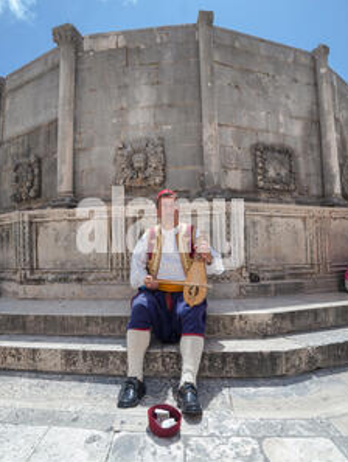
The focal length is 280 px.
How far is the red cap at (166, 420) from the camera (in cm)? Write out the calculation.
Edges: (164, 403), (164, 438)
True span ≈ 21.7 cm
Span in pixels = 438 - 403 = 35 px
Distance from the camera = focal length * true span / span in pixels = 280 * 21.7 / 35 = 173.6 cm
